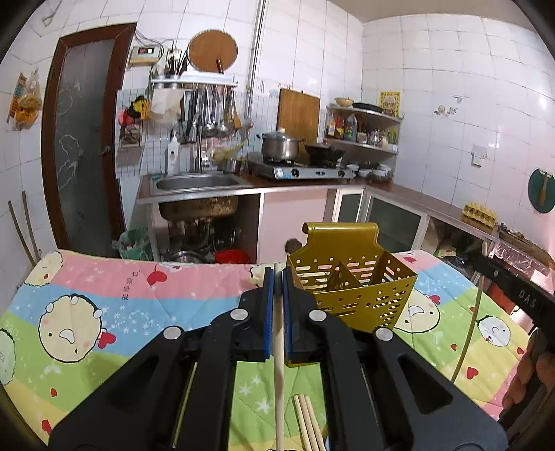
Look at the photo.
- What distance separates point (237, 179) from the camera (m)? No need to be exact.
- The camera is 1.2 metres from point (237, 179).
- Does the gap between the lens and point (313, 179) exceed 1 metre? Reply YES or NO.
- YES
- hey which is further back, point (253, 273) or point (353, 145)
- That's point (353, 145).
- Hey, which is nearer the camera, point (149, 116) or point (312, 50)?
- The closer one is point (149, 116).
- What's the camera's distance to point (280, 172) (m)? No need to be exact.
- That's 1.2 metres.
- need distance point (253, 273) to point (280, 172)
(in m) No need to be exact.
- Approximately 0.9 metres.
